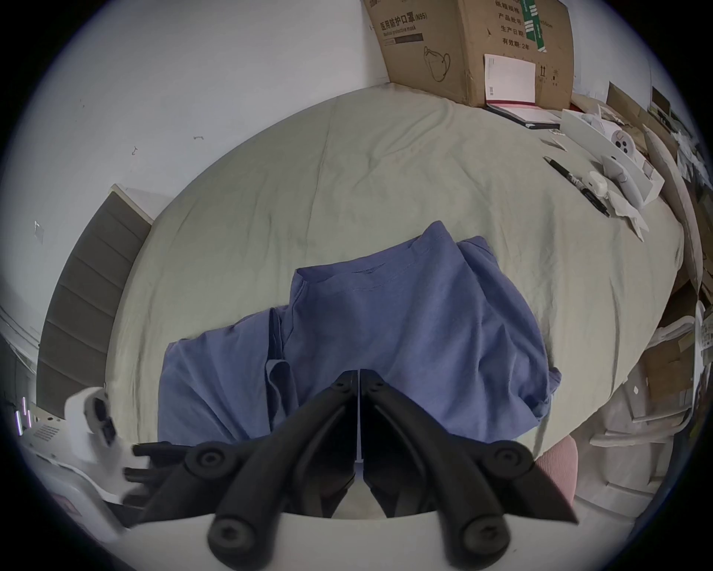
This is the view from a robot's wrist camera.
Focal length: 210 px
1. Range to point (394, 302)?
18.0 centimetres
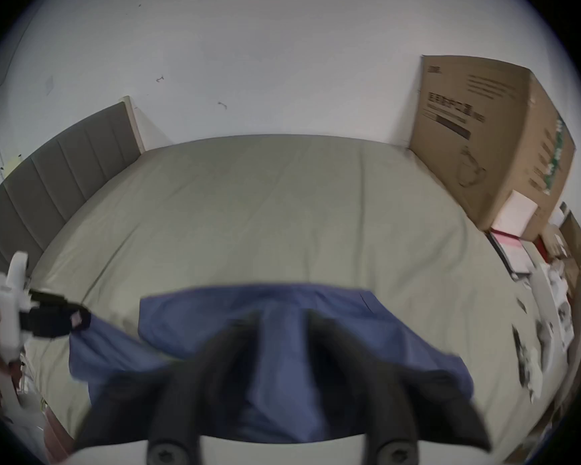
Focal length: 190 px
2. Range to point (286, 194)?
42.8 centimetres
